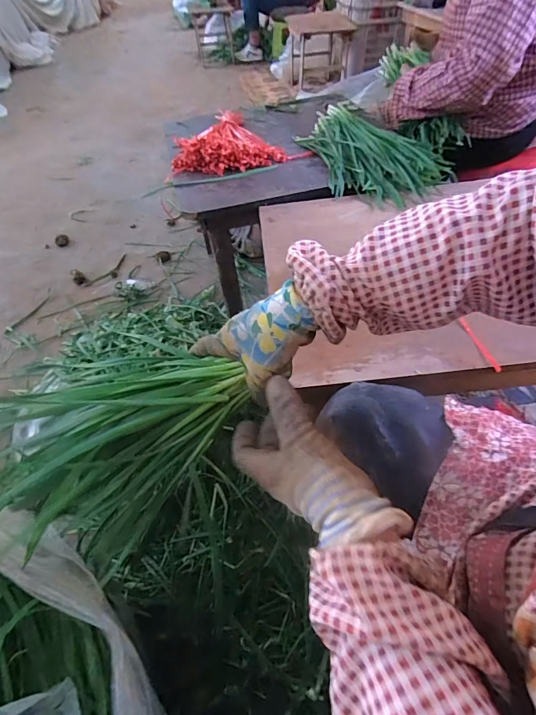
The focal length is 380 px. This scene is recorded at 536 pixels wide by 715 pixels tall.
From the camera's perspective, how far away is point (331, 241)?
694 millimetres

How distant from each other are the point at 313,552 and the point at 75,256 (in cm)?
138.6

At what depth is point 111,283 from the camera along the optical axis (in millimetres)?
1206

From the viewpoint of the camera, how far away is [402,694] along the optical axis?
0.656ft

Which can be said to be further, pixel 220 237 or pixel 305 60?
pixel 305 60

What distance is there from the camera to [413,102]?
90.3 cm

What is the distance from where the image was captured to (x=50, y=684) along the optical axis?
0.383 m

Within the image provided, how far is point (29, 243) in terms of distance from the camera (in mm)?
1398

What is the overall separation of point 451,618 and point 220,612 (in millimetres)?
526

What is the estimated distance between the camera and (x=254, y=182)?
818 millimetres

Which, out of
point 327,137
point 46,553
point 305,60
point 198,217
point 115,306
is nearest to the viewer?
point 46,553

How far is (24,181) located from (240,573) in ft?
6.188

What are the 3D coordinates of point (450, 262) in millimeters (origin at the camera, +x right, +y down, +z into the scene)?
(135, -70, 282)

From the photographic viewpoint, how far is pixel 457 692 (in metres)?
0.198

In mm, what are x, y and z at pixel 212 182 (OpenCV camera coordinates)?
(-121, -384, 834)

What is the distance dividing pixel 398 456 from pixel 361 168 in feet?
2.055

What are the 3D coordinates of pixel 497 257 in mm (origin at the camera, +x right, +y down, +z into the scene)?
(162, -71, 269)

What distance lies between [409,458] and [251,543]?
16.08 inches

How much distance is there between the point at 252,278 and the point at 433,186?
622 millimetres

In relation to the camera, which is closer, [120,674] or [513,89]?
[120,674]

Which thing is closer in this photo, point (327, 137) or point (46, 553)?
point (46, 553)

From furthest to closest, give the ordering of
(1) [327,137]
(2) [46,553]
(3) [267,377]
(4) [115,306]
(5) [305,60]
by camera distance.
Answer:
(5) [305,60], (4) [115,306], (1) [327,137], (2) [46,553], (3) [267,377]

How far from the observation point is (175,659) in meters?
0.621
